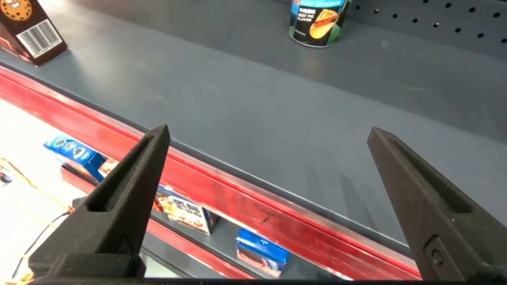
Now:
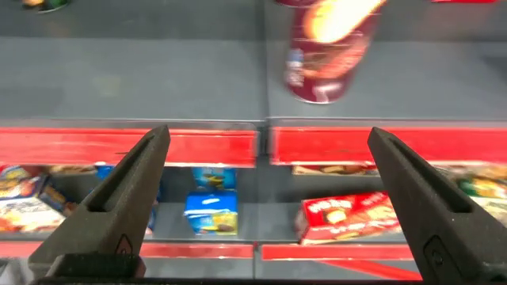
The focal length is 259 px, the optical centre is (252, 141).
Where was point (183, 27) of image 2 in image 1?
[440, 105]
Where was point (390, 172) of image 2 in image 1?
on the gripper
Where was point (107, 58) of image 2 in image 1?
[362, 123]
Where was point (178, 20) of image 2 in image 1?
[432, 94]
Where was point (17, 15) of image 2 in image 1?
[266, 39]
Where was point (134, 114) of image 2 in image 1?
hidden
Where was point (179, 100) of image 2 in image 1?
hidden
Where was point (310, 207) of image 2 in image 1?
out of view
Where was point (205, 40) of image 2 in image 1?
[473, 135]
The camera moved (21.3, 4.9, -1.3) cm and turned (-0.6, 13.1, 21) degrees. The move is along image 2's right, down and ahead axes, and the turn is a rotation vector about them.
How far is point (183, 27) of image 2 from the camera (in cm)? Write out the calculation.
Same point in image 1: (440, 105)
Lens distortion: small
With the camera's turn undone = (440, 105) rotated by (0.6, -13.1, -21) degrees = (341, 59)
Shift in x = 341 - 183 = 158 px
Pixels from centre = 341 - 252 = 89 px
Depth = (focal length * move right - pixels from centre * move ahead) / shift = (259 * 21.3 - 89 * (-1.3)) / 158 = (5516.7 - (-115.7)) / 158 = 5632.4 / 158 = 35.6 cm
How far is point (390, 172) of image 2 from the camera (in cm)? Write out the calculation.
Same point in image 1: it moves with the camera, so can't triangulate
Depth by eye ~ 10.5 cm
